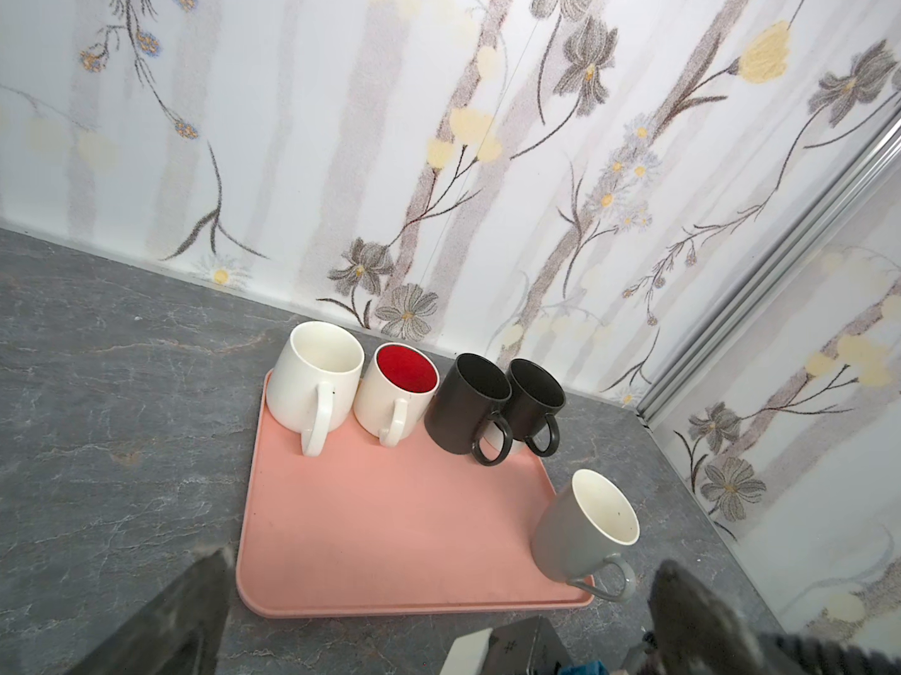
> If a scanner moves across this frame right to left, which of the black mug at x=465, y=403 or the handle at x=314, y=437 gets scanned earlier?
the black mug
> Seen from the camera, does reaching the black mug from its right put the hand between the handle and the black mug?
no
